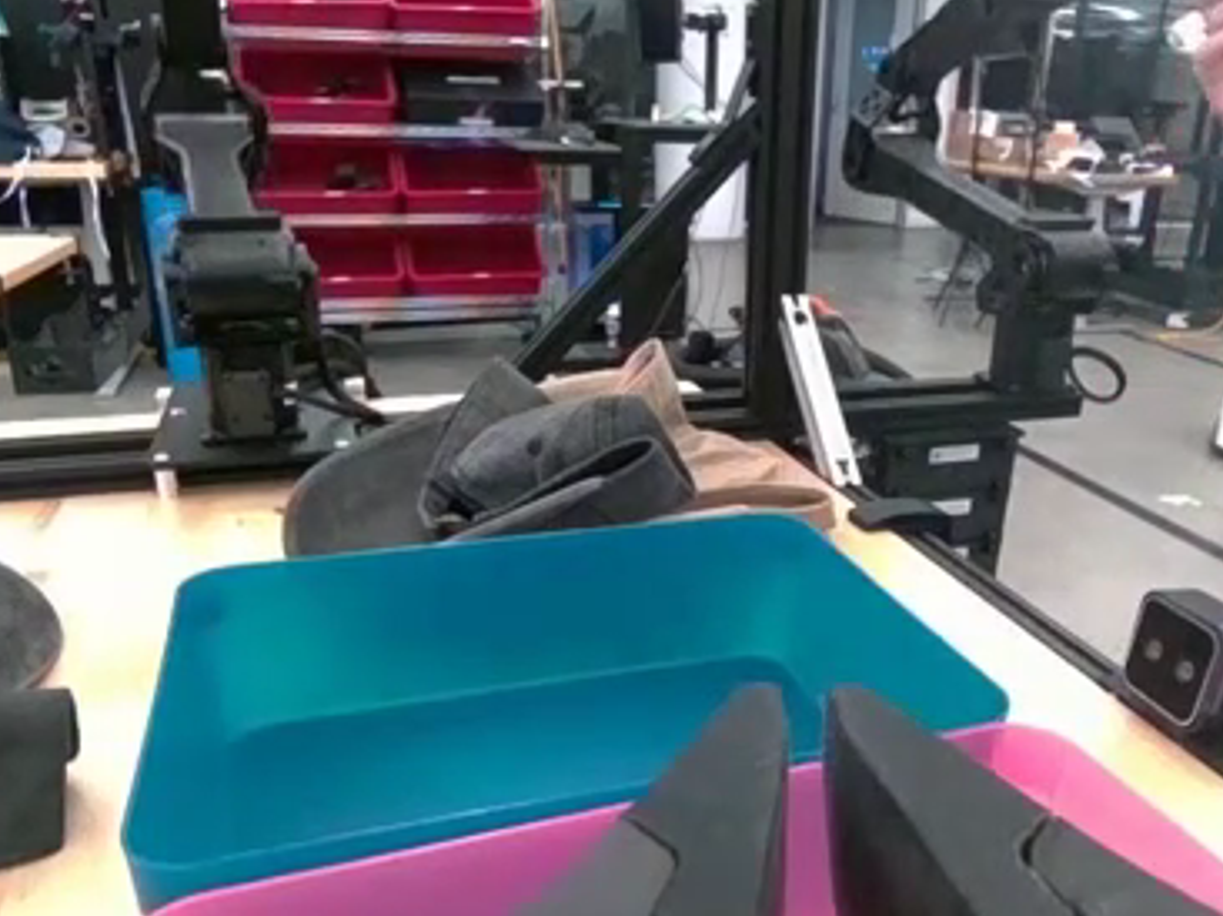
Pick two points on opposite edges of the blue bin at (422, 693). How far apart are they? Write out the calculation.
Actual size ≈ 26.6 cm
Edges: (146, 747), (876, 585)
Apparent size = √((876 − 146)² + (747 − 585)²) = 748 px
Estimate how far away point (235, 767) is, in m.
0.418
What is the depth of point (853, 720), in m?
0.096
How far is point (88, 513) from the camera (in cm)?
68.4
